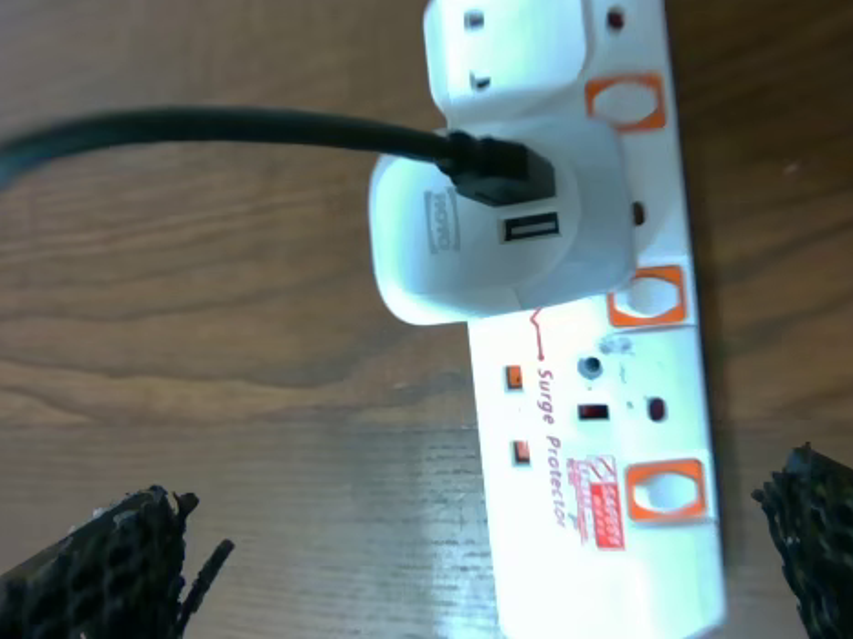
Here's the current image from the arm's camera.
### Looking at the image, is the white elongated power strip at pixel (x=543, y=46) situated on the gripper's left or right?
right

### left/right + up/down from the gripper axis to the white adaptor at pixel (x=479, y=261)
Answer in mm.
right: 6 mm, up: 20 mm

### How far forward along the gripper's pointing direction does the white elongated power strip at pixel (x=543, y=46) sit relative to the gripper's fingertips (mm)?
around 111 mm

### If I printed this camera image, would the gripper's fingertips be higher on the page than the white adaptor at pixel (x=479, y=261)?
no

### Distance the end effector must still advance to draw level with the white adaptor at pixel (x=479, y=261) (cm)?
around 6.6 cm

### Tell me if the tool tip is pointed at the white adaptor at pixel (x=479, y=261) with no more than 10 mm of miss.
no

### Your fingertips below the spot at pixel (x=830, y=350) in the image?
yes

